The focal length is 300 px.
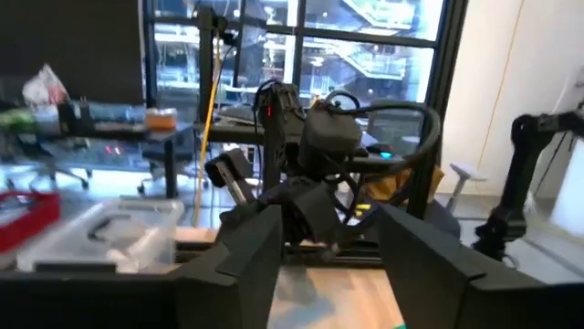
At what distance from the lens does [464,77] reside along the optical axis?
2.734 meters

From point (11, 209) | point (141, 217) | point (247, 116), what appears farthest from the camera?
point (11, 209)

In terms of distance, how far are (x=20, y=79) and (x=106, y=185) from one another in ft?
4.792

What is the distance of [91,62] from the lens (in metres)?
3.227

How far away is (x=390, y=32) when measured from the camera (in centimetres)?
343.2

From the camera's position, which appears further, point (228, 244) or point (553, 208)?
point (553, 208)

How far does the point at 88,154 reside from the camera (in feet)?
11.671

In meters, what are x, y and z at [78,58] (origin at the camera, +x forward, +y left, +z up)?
(3.204, 2.371, 1.203)

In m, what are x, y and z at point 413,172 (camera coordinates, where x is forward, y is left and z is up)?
(0.716, -0.290, -0.011)

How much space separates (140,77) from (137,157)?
3.179 ft

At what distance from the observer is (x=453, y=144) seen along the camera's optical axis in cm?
293.4

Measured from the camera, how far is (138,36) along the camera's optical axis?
3.199 m

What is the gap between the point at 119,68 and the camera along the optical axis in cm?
326.8

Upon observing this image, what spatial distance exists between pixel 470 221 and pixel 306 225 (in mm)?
3238

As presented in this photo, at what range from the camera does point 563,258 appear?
275.7cm

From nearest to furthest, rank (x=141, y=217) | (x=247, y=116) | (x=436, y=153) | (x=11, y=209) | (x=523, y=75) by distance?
(x=141, y=217) → (x=436, y=153) → (x=247, y=116) → (x=11, y=209) → (x=523, y=75)

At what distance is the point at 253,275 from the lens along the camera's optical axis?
66 millimetres

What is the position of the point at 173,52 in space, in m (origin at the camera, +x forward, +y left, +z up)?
(3.458, 1.426, 1.356)

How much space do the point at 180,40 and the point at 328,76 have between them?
5.856 feet

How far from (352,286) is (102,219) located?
0.565 m

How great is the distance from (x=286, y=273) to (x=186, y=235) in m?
0.320

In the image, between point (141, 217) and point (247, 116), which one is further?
point (247, 116)

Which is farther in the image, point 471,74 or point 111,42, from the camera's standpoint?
point 111,42
